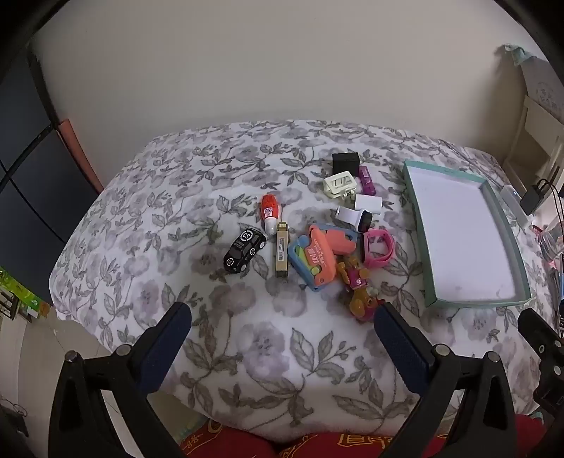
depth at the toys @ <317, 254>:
0.266 metres
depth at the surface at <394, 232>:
0.306 metres
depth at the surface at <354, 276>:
0.245 metres
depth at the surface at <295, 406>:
0.189 metres
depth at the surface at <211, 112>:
0.630 metres
